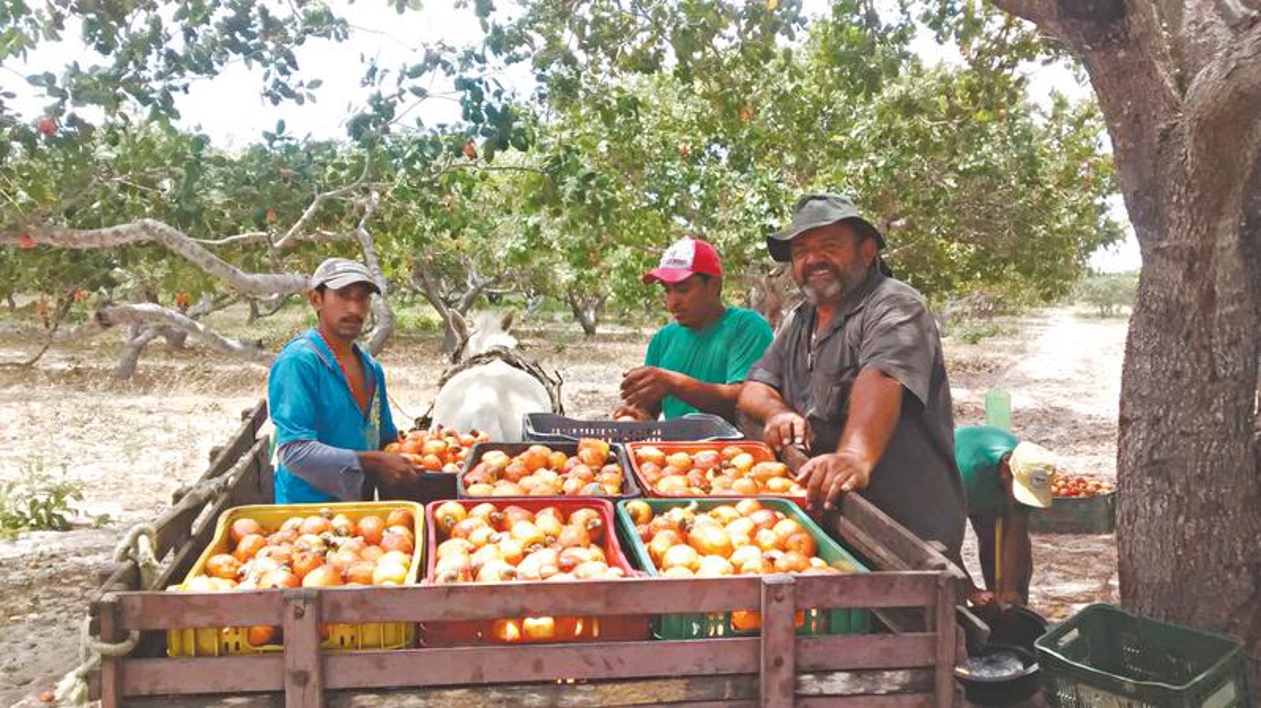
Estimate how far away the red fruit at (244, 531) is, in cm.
247.7
